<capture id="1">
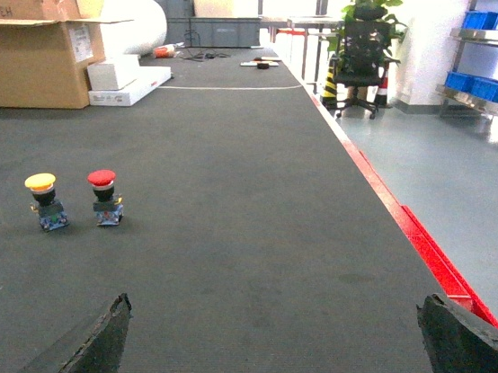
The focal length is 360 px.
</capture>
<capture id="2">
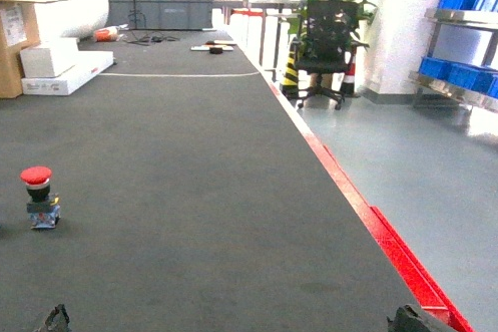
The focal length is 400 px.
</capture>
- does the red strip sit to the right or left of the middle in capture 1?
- Right
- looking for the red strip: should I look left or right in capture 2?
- Right
